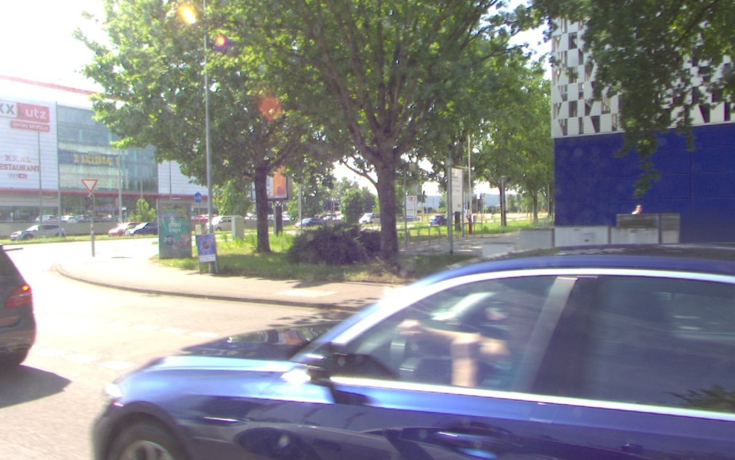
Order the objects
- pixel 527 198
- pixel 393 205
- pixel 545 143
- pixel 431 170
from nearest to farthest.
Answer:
pixel 393 205, pixel 431 170, pixel 545 143, pixel 527 198

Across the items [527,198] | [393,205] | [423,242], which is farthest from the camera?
[527,198]

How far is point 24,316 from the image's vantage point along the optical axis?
6265 millimetres

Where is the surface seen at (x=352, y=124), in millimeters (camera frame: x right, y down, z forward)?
(-431, -2805, 15662)

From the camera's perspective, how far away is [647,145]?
53.0ft

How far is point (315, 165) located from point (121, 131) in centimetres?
958

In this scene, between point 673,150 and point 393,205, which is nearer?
point 393,205

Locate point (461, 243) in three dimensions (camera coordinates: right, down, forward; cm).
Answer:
(477, 68, 2861)

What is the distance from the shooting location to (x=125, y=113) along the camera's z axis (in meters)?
23.7

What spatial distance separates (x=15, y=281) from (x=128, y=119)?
1798 cm

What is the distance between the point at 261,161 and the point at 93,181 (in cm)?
985

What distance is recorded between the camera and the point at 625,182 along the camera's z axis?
25.2 meters

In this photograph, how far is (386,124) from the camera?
619 inches

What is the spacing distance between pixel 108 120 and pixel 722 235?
22.1m

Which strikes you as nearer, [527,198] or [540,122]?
[540,122]

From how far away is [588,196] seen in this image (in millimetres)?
26052

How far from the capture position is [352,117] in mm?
15073

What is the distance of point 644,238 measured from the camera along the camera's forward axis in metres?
11.6

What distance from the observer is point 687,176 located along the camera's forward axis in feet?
78.6

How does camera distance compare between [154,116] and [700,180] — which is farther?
[154,116]

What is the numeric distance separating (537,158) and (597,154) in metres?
29.2

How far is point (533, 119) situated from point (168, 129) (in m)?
32.3

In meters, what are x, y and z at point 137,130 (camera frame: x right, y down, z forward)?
(-9.46, -3.96, 23.19)
